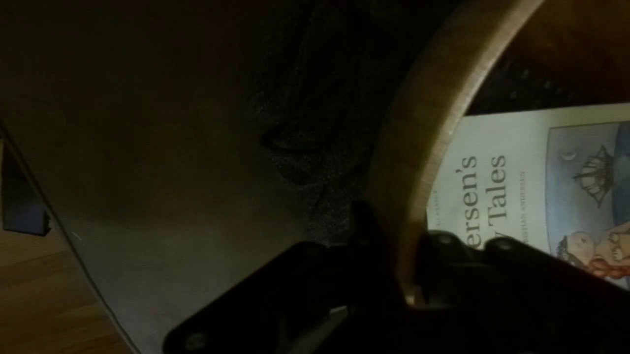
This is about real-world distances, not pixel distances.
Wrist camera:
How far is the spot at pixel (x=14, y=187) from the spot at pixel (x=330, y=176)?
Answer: Taking depth into account, the spot at pixel (x=14, y=187) and the spot at pixel (x=330, y=176) are 27.7 inches apart.
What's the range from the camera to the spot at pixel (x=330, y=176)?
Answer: The depth of the spot at pixel (x=330, y=176) is 13.6 inches.
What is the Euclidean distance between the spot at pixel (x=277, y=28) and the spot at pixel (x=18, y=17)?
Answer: The estimated distance from the spot at pixel (x=18, y=17) to the spot at pixel (x=277, y=28) is 9.7 inches.
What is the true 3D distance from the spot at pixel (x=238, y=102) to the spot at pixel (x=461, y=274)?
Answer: Straight-line distance, the spot at pixel (x=238, y=102) to the spot at pixel (x=461, y=274): 13.5 inches.
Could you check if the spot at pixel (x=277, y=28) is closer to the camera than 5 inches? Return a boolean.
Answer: False
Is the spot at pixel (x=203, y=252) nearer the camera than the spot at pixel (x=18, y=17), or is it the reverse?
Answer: From the camera's viewpoint, the closer of the spot at pixel (x=203, y=252) and the spot at pixel (x=18, y=17) is the spot at pixel (x=18, y=17).
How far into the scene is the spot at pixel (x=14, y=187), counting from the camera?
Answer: From the viewpoint of this photo, the spot at pixel (x=14, y=187) is 27.8 inches away.
